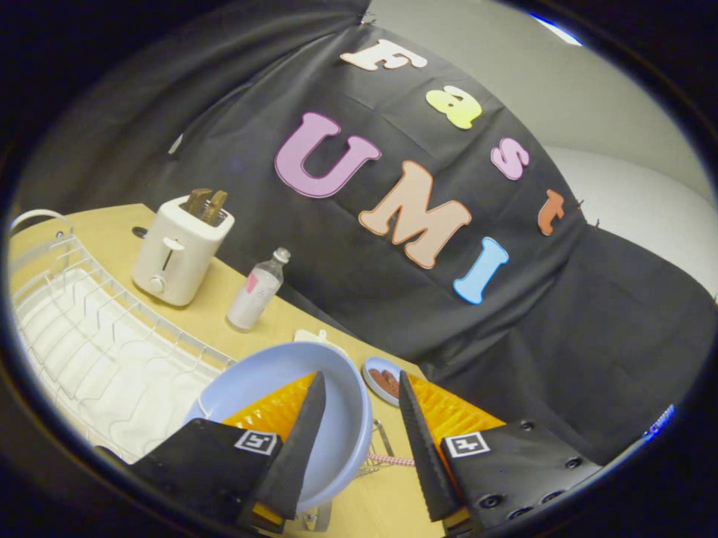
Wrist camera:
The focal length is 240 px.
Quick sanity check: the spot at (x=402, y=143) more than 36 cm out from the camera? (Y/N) Y.
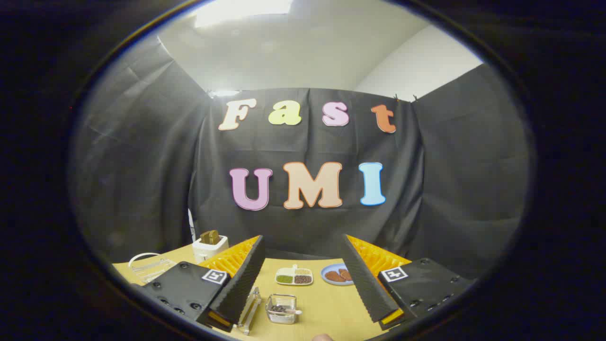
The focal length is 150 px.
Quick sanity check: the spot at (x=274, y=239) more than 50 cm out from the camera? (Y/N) Y.
